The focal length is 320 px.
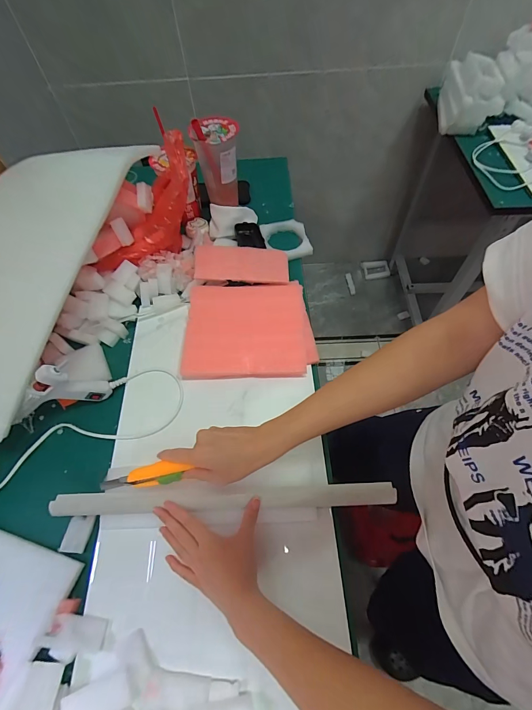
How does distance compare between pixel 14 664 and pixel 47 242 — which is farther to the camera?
pixel 47 242

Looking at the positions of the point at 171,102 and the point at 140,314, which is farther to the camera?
the point at 171,102

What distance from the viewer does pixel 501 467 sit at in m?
0.244

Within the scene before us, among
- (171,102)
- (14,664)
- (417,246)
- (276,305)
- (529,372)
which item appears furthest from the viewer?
(417,246)

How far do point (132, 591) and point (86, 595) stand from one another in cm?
5.0

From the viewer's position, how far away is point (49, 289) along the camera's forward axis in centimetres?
63.7

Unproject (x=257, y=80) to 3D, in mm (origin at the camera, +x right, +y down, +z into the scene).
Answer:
(-26, -814, 957)

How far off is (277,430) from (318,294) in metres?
1.283

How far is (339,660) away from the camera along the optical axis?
24.7 centimetres

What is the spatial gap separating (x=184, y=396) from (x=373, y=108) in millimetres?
1130

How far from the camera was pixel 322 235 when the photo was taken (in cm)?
140.6

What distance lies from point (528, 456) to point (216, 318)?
43.0 cm

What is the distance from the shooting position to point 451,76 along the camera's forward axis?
0.887 meters

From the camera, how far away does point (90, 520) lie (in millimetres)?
418

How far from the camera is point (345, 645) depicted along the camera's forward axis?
0.346 m

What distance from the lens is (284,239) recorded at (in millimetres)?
679

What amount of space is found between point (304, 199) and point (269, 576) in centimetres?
119.1

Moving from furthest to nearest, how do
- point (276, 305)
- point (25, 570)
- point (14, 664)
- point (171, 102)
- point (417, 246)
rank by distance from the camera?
1. point (417, 246)
2. point (171, 102)
3. point (276, 305)
4. point (25, 570)
5. point (14, 664)

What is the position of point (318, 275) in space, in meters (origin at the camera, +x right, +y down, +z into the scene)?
(0.254, -0.389, 1.575)

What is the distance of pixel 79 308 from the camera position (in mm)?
549

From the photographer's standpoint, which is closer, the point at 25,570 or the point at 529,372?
the point at 529,372

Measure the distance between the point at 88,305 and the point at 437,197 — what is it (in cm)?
130.8

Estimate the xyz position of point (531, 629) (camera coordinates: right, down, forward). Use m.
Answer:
(0.177, 0.183, 0.215)
